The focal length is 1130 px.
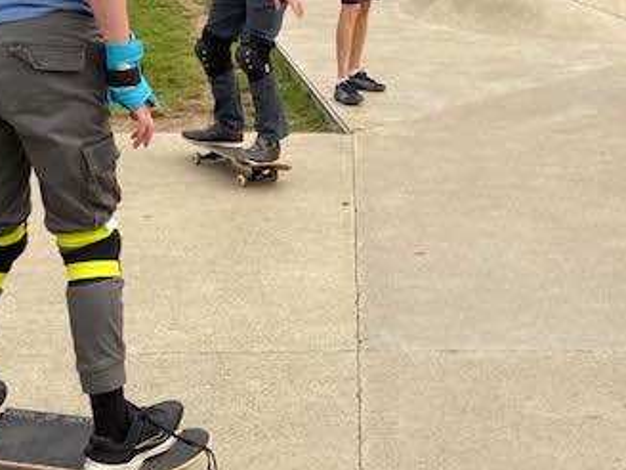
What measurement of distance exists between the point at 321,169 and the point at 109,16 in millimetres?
3594

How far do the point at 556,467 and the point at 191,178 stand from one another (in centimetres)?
340

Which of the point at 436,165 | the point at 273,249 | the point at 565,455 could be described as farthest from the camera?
the point at 436,165

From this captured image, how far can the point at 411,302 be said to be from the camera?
436 cm

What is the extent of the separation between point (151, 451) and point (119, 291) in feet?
1.43

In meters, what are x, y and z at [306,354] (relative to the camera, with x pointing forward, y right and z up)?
(3.89, -0.02, -0.40)

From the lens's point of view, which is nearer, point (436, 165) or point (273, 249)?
point (273, 249)

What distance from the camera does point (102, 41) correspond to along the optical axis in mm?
2874

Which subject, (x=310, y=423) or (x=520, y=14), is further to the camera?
(x=520, y=14)

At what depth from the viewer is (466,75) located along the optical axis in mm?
9013

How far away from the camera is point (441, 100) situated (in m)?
8.11

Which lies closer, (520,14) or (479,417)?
(479,417)

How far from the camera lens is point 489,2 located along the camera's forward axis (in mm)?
11747

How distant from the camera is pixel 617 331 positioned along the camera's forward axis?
404cm

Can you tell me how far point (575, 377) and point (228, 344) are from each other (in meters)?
1.18

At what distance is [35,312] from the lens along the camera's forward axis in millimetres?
4254

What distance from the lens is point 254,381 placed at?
3.69 meters

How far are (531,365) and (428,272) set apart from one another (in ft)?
3.26

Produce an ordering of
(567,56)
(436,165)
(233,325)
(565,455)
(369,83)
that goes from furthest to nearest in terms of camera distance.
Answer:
(567,56) → (369,83) → (436,165) → (233,325) → (565,455)

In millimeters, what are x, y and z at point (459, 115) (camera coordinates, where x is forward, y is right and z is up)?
(7617, 995, 812)

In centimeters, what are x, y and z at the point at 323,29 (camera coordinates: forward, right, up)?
(1190, 11, 218)

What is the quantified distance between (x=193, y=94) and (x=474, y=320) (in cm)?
478

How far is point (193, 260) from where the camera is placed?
4826 millimetres
